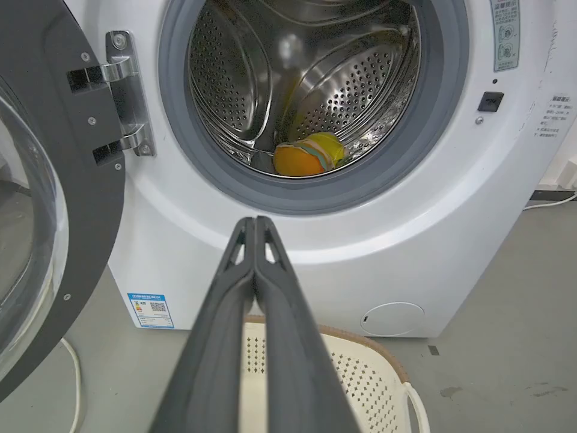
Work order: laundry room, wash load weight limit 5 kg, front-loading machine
Input: what depth is the point at (x=132, y=261) at
Measure in centimetres.
Output: 45.6 centimeters
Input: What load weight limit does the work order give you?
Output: The work order gives a load weight limit of 5 kg.
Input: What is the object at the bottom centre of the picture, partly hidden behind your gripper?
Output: A cream basket with holes
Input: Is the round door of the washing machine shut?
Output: No, it's open.
Input: So which is further, the point at (x=17, y=88) or the point at (x=287, y=34)?
Output: the point at (x=287, y=34)
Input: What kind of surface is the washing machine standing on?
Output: It is standing on a plain grey floor.
